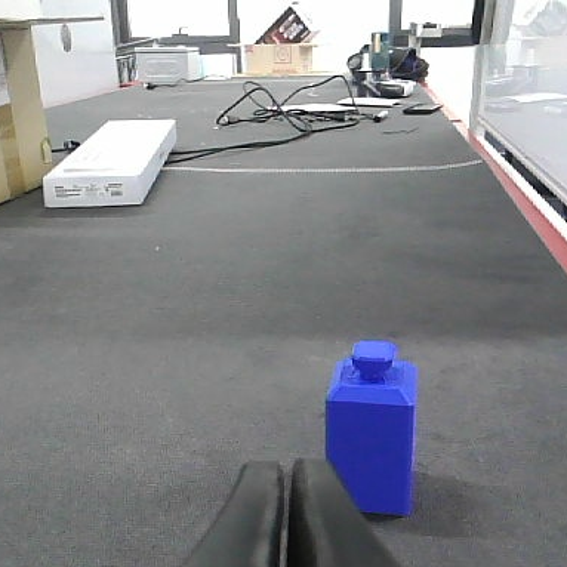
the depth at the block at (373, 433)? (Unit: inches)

I'd estimate 15.0 in.

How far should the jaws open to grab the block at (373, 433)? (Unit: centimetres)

About 4.6 cm across.

